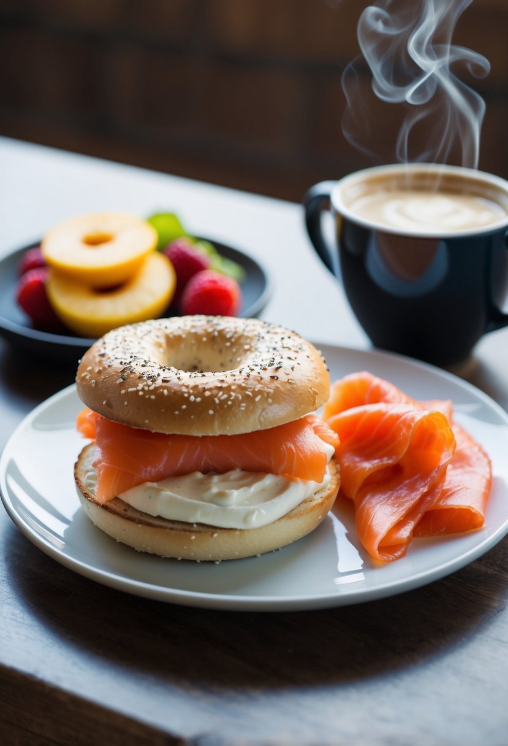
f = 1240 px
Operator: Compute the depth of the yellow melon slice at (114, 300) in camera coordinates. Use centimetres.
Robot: 70.1 cm, roughly.
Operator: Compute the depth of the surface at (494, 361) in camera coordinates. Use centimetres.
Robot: 69.9 cm, roughly.
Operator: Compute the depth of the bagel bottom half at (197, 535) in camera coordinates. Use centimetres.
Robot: 51.9 cm, roughly.
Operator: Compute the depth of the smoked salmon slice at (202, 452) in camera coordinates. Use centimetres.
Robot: 53.8 cm, roughly.
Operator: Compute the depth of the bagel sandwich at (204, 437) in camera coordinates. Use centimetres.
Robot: 54.0 cm, roughly.
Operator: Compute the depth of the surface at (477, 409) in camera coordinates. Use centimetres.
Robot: 61.7 cm, roughly.
